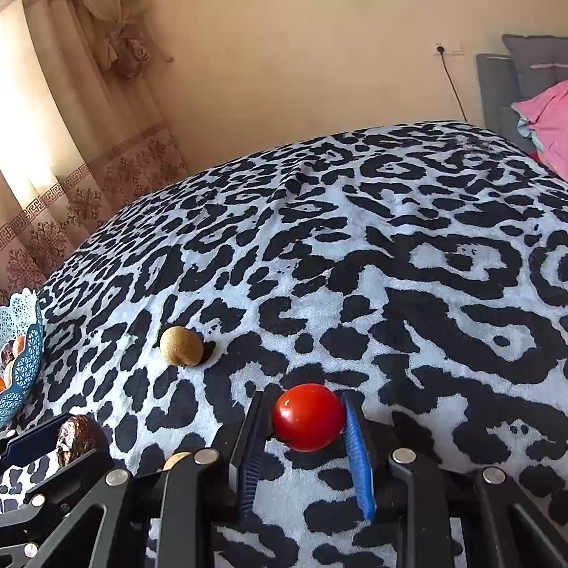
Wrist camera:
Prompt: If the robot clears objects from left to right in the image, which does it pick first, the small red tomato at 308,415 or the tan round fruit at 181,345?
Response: the tan round fruit

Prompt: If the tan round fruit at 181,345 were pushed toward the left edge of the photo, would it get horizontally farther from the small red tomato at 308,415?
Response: yes

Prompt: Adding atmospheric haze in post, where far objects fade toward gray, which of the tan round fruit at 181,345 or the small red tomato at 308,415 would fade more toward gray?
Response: the tan round fruit

